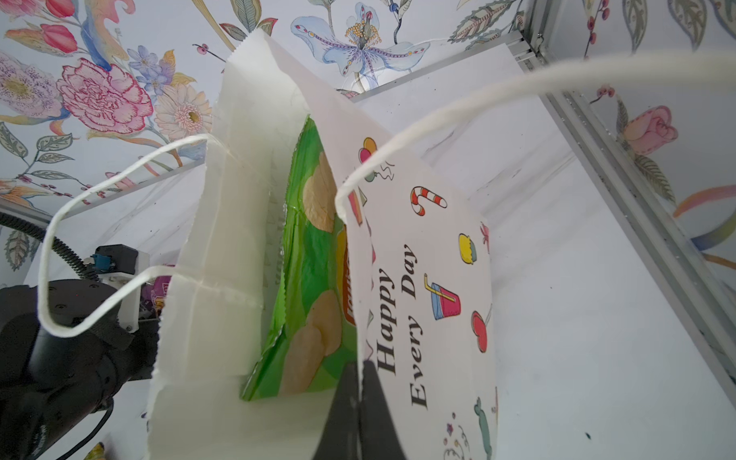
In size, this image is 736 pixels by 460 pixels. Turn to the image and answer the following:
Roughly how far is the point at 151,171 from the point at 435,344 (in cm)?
73.2

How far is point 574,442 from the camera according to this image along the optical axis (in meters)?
0.259

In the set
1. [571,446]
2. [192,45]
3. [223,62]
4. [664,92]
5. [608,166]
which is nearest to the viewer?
[571,446]

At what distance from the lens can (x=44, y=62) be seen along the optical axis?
39.8 centimetres

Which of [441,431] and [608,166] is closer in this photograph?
[441,431]

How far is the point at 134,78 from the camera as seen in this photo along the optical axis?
1.452 ft

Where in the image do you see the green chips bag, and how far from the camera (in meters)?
(311, 286), 0.153 meters

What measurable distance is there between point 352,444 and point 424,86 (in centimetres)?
49.7

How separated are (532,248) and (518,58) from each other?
0.997 ft

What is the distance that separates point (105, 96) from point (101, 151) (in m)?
0.144

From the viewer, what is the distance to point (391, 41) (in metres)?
0.474

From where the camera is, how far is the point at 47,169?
1.830 feet

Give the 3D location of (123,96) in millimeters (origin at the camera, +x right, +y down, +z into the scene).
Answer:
(-440, -224, 464)

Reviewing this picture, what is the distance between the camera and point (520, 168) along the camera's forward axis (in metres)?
0.367

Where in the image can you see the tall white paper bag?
(439, 369)

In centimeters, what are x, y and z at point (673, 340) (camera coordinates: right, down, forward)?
(28.5, 9.6, 26.6)

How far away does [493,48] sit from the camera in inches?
17.93

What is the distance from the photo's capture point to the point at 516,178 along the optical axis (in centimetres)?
36.4

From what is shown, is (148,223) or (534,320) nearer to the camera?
(534,320)
